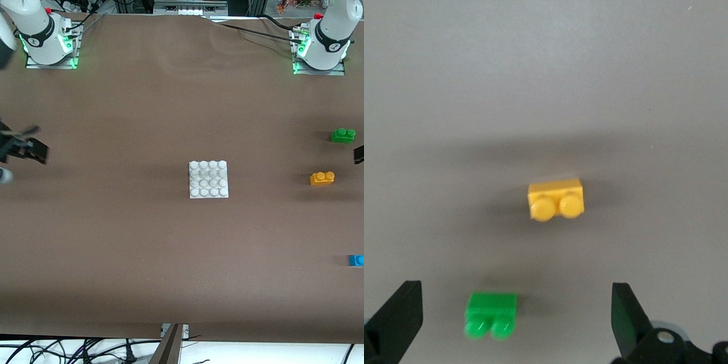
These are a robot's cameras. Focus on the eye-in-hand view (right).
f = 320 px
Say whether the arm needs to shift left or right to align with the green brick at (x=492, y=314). left
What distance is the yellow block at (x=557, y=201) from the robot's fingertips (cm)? 21.0 centimeters
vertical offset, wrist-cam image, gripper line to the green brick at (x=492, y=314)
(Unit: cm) 14.5 centimeters down
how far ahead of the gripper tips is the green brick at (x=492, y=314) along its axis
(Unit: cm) 23.2 centimeters
